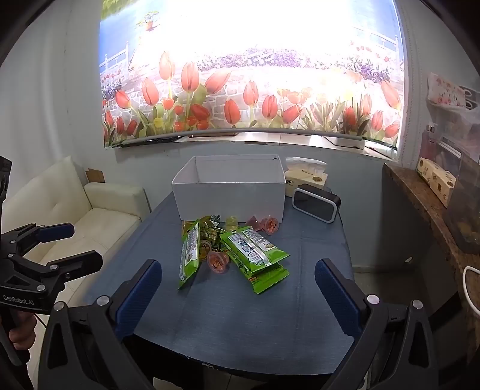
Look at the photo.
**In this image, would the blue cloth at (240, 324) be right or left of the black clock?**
Left.

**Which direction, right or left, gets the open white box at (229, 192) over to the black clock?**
Right.

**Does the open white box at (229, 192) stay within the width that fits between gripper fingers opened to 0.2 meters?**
Nope.

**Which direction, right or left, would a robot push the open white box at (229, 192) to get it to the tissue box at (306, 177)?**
Right.

